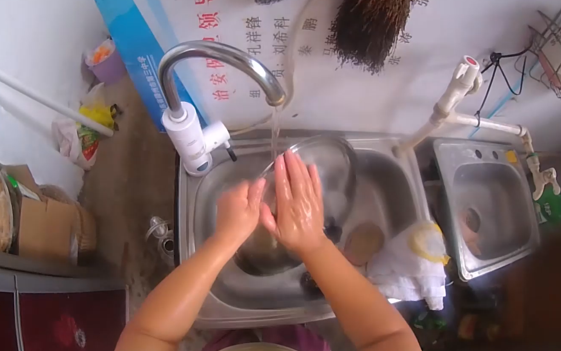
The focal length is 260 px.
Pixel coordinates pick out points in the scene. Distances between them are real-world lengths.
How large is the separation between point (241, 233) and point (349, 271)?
0.164 m

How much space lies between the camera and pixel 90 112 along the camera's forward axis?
1.324 m

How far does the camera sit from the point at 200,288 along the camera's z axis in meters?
0.339

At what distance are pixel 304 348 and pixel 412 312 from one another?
1.009 meters

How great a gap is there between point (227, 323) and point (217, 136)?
13.29 inches

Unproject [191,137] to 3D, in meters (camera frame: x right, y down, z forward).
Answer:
(-0.133, -0.057, 0.373)

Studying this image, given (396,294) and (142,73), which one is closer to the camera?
(142,73)

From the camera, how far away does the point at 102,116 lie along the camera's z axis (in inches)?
53.46

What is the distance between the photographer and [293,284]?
598 mm

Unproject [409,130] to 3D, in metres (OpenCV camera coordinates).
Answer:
(0.293, -0.100, 0.539)

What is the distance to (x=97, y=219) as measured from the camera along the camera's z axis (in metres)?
1.185

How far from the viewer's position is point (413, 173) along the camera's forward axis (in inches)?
21.39

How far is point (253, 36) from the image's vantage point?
1.078 feet

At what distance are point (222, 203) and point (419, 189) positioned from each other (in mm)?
426

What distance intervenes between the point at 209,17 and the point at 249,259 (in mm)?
408

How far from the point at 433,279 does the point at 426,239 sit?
87mm

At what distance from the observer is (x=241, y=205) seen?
0.368 metres

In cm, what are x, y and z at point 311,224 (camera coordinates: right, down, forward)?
(4.7, 7.5, 39.2)

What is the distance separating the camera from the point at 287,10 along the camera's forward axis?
0.952 ft
